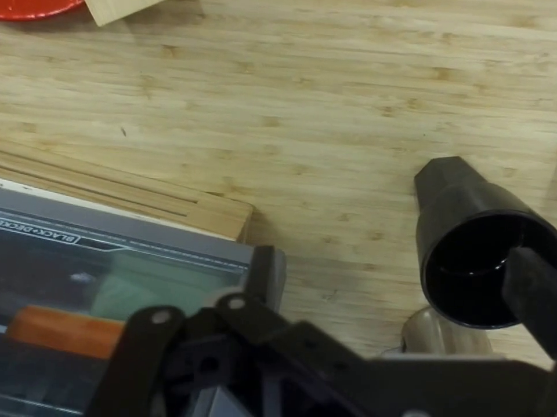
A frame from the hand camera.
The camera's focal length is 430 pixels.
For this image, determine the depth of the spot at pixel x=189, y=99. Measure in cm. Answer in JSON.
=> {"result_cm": 35.0}
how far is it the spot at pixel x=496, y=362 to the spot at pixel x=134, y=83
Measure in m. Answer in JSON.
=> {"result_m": 0.335}
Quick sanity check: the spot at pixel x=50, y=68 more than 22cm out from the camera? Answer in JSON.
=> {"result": true}
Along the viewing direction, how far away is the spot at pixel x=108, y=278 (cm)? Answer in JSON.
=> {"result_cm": 36.2}
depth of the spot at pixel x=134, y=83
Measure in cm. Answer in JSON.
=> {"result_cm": 35.2}
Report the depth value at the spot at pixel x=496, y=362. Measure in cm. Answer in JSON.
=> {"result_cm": 9.2}
